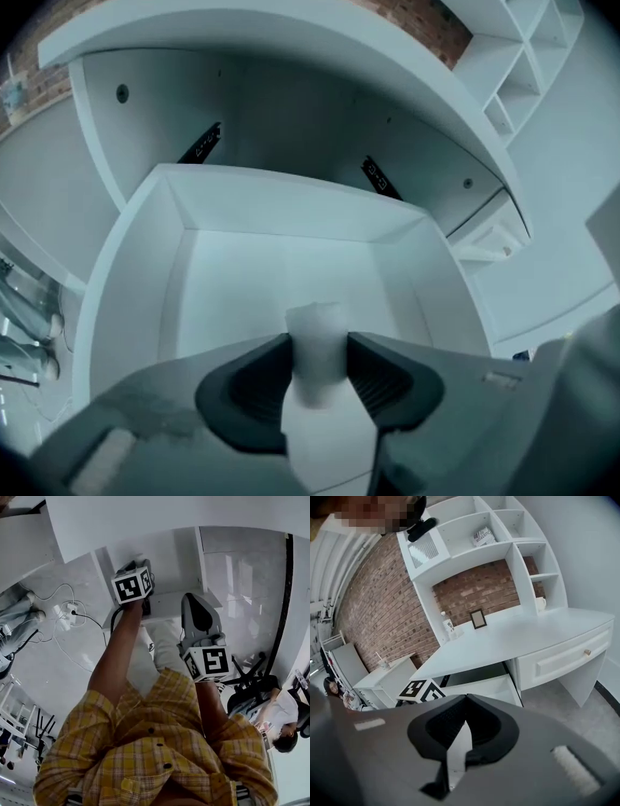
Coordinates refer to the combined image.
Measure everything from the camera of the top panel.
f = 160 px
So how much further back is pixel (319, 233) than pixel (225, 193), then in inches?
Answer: 2.8
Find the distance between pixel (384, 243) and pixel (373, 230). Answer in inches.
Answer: 1.9
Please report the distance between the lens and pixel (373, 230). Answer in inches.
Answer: 8.6
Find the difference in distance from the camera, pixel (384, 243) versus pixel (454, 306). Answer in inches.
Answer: 3.8
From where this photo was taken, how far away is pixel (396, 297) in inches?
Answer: 8.1
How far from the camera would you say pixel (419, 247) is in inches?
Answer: 8.5
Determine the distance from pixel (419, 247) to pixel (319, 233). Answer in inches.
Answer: 6.0
